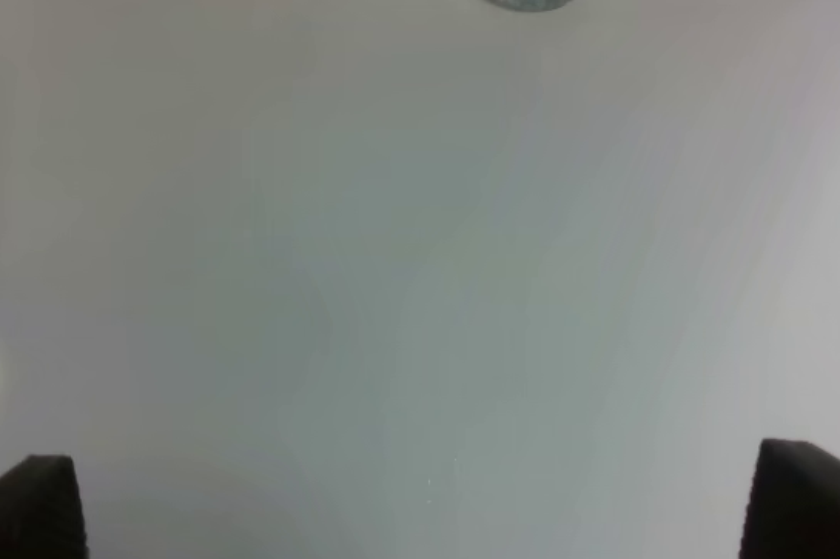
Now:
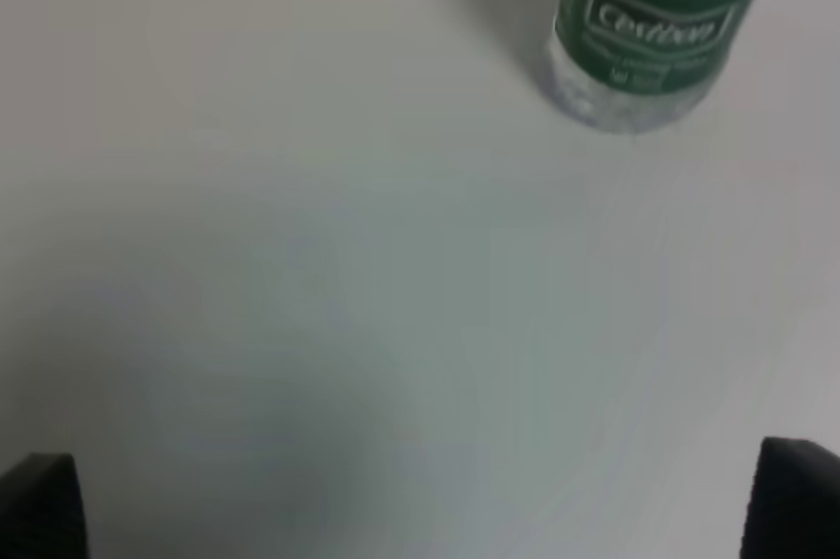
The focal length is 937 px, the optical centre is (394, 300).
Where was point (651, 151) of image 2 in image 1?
[554, 17]
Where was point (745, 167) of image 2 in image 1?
[614, 20]
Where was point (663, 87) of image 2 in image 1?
out of view
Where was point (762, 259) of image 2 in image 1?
[625, 65]
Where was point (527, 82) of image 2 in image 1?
out of view
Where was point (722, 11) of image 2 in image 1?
out of view
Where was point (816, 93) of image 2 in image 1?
out of view
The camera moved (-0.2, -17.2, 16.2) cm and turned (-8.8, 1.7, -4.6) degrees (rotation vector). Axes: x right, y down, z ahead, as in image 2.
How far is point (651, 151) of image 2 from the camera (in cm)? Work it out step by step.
Match in image 1: (554, 17)
Lens distortion: small
With the camera's turn undone = (554, 17) rotated by (8.8, -1.7, 4.6) degrees = (564, -133)
Parallax in y = -133 − 151 = -284 px
Pixels from centre = -133 − 300 = -433 px
Depth = (focal length × move down − pixels from centre × move ahead) ÷ parallax = (937 × (-17.2) − (-433) × 16.2) ÷ (-284) = (-16116.4 − (-7014.6)) ÷ (-284) = -9101.8 ÷ (-284) = 32.0 cm
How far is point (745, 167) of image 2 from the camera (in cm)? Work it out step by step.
Match in image 1: (614, 20)
Lens distortion: small
With the camera's turn undone = (614, 20) rotated by (8.8, -1.7, 4.6) degrees = (626, -124)
Parallax in y = -124 − 167 = -291 px
Pixels from centre = -124 − 300 = -424 px
Depth = (focal length × move down − pixels from centre × move ahead) ÷ parallax = (937 × (-17.2) − (-424) × 16.2) ÷ (-291) = (-16116.4 − (-6868.8)) ÷ (-291) = -9247.6 ÷ (-291) = 31.8 cm
